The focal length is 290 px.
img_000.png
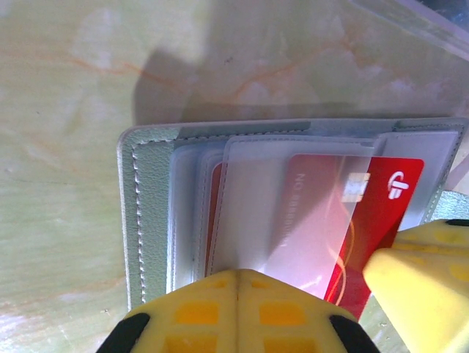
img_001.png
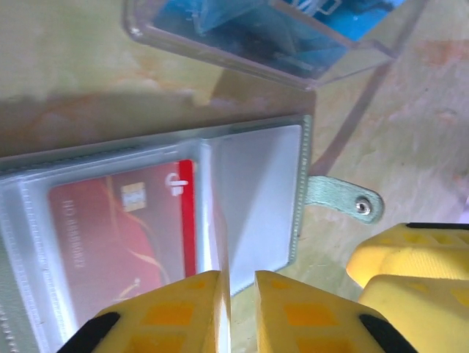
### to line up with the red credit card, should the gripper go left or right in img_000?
right

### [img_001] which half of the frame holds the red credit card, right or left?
left

